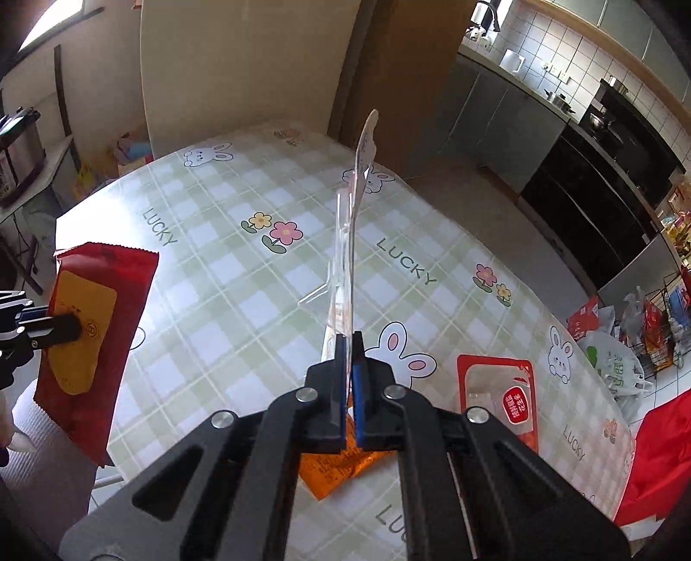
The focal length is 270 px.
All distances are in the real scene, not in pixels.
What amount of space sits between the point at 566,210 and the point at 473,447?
1944mm

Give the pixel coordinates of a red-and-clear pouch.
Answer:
[501, 393]

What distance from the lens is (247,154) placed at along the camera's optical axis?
1.370 ft

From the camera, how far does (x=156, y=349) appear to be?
0.213 metres

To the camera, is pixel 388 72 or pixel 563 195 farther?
pixel 563 195

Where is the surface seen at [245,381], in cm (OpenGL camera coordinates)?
(-9.4, -9.8, -22.2)

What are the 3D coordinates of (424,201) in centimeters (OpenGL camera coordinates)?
(13.8, 13.2, -44.5)

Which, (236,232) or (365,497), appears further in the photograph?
(236,232)

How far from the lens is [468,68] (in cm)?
74.0

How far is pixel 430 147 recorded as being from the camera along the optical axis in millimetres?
1096

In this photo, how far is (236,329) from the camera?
0.816 ft

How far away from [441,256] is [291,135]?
37.9cm

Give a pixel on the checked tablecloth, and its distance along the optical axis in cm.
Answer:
(207, 259), 28.5 cm

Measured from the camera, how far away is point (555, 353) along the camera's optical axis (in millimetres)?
322

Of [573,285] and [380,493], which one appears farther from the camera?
[573,285]

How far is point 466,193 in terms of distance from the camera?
56.83 inches

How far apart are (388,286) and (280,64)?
0.521 metres

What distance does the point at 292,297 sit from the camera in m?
0.284

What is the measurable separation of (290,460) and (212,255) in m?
0.287
